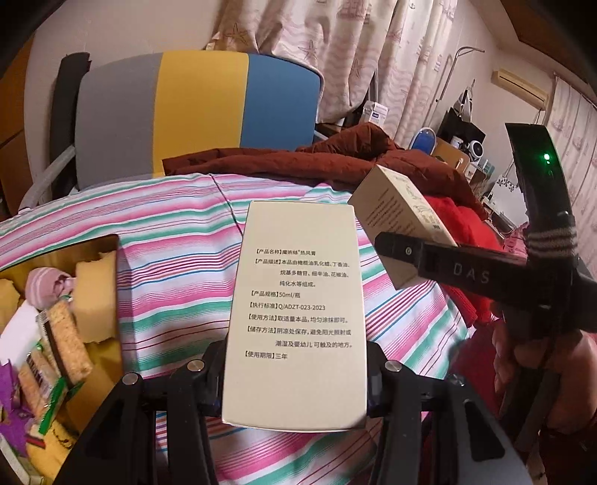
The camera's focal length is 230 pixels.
depth to the spot at (387, 90): 103.5 cm
the spot at (351, 318) distance to camera: 8.3 cm
lens-to-spot at (140, 233) distance: 27.6 cm
the spot at (350, 351) distance to camera: 7.7 cm
point-to-point distance the spot at (341, 191)–the spot at (387, 90): 111.4 cm
